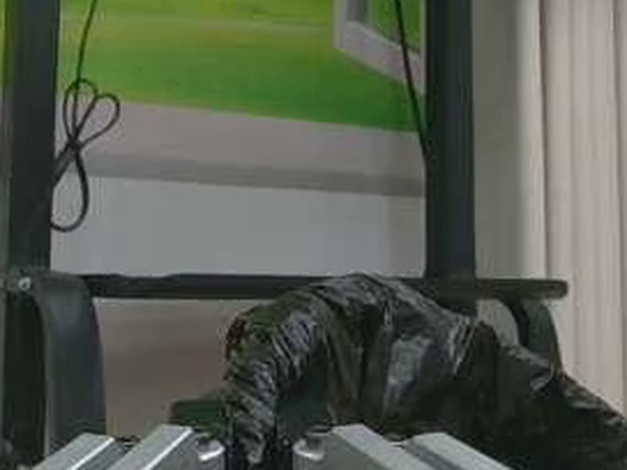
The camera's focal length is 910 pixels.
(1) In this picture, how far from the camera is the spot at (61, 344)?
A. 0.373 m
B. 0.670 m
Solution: B
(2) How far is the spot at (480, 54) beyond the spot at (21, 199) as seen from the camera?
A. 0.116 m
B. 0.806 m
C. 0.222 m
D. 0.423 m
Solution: D
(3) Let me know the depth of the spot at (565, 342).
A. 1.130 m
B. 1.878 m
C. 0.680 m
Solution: A
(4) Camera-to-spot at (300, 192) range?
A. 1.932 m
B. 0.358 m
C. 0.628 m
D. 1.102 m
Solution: D
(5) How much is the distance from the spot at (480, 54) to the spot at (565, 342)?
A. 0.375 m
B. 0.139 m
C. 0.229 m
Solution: A
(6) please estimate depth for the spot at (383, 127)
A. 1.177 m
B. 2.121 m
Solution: A
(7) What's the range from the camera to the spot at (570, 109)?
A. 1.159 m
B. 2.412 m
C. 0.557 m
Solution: A
